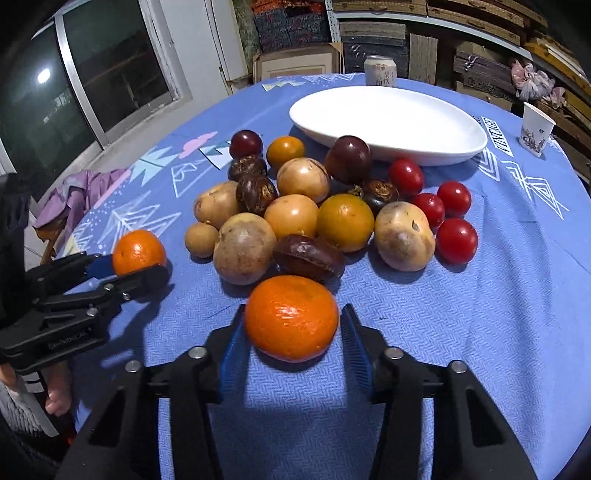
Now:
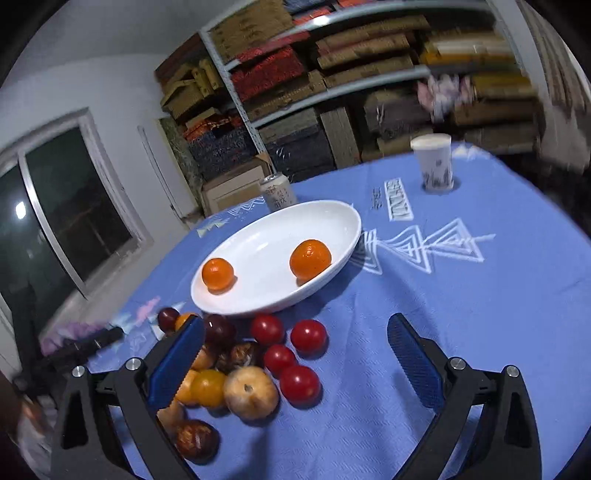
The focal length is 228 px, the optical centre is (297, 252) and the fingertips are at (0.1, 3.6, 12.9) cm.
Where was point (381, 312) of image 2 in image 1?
[503, 210]
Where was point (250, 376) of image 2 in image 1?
[417, 214]
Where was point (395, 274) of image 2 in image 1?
[514, 187]
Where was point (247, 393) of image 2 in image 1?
[414, 231]
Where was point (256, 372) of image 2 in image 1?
[420, 212]
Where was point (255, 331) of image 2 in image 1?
[395, 173]
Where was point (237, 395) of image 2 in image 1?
[404, 230]
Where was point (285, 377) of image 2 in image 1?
[447, 227]
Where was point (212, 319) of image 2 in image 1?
[353, 141]
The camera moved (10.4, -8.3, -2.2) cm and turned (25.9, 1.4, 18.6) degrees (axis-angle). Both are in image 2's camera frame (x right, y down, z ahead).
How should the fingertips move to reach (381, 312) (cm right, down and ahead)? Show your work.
In image 1: (503, 210)
Lens distortion: too large to triangulate
Depth by eye ~ 18.5 cm
Right of the camera ~ 7.4 cm
Down from the camera ~ 5.3 cm
Offset = (right, down, depth) - fingertips = (7.4, 5.3, 18.5) - (0.1, 3.6, 12.9) = (7.3, 1.7, 5.6) cm
If I closed now, would that point be between the fingertips? no
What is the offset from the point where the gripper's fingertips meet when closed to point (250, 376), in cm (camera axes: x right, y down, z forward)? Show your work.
In image 1: (417, 214)
Lens distortion: too large to triangulate
Depth by eye ~ 15.2 cm
Right of the camera ~ -3.5 cm
Down from the camera ~ 9.4 cm
Offset = (right, down, depth) - fingertips = (-3.5, 9.4, 15.2) - (0.1, 3.6, 12.9) = (-3.6, 5.8, 2.3) cm
If I closed now, would that point be between the fingertips? no
